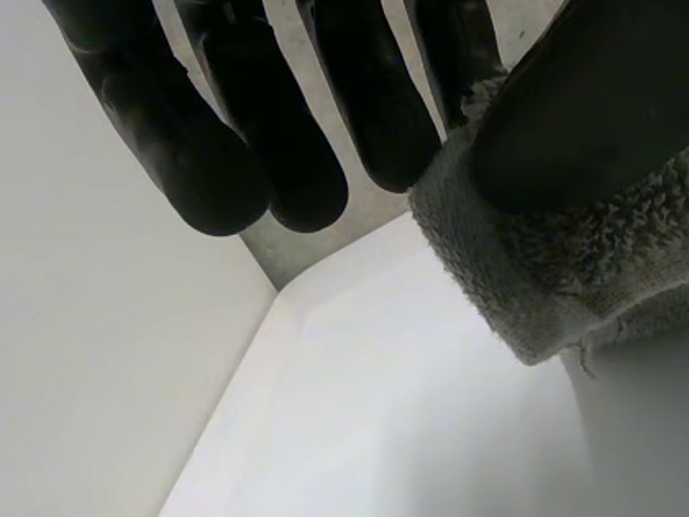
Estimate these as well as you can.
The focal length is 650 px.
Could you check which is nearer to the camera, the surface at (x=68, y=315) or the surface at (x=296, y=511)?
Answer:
the surface at (x=296, y=511)
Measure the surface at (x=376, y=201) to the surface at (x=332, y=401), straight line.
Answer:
34.1 cm
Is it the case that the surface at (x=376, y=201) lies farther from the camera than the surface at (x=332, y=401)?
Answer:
yes
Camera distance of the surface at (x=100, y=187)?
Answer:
50.8 cm
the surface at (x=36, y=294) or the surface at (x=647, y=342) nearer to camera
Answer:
the surface at (x=647, y=342)
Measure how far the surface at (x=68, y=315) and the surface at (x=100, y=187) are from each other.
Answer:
13.3 cm
